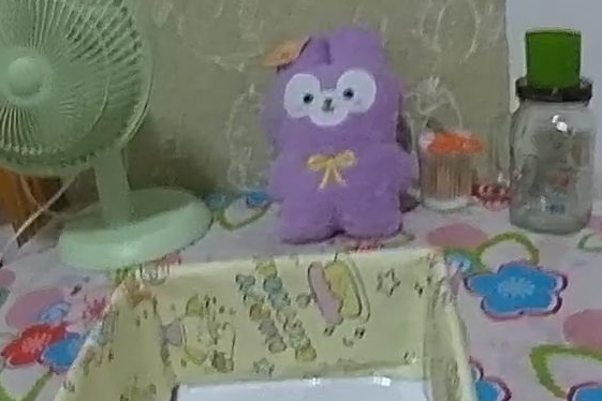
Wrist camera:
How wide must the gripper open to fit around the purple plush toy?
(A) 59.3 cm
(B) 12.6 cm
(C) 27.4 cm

(B) 12.6 cm

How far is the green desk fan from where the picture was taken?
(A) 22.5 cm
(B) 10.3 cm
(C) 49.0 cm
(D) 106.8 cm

(C) 49.0 cm

